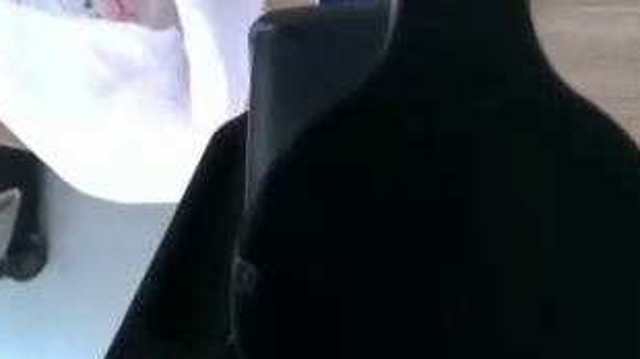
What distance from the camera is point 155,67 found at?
512 millimetres

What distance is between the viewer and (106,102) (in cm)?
48.2

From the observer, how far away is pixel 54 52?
46.3cm

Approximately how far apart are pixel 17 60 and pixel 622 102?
0.366m

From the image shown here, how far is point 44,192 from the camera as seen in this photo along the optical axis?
203.4cm

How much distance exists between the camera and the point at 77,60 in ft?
1.559

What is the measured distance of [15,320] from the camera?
2199 mm

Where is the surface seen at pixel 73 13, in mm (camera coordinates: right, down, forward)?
(-182, -124, 495)

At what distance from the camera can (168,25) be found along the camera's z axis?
532 millimetres

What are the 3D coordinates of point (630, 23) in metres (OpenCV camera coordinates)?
(0.151, -0.076, 0.330)

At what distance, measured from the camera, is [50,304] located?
2062mm

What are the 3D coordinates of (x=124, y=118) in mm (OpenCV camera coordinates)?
(-140, -45, 484)

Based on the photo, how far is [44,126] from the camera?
0.445 meters
